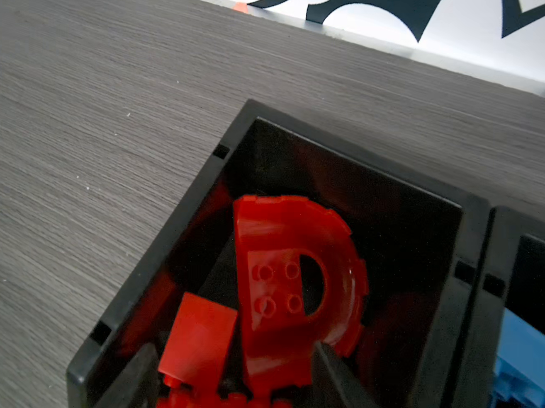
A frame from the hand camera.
Does a 0.1 metres opening suffice to grasp the red lego at pixel x=285, y=227 across its width?
(a) Yes (b) No
Answer: a
The red block at pixel x=200, y=337 — how wide is it in reality?
(a) 0.029 metres (b) 0.016 metres
Answer: a
For the log: distance between the red block at pixel x=200, y=337 and the red lego at pixel x=285, y=227?
(a) 0.141 metres (b) 0.099 metres (c) 0.069 metres (d) 0.049 metres
Answer: c
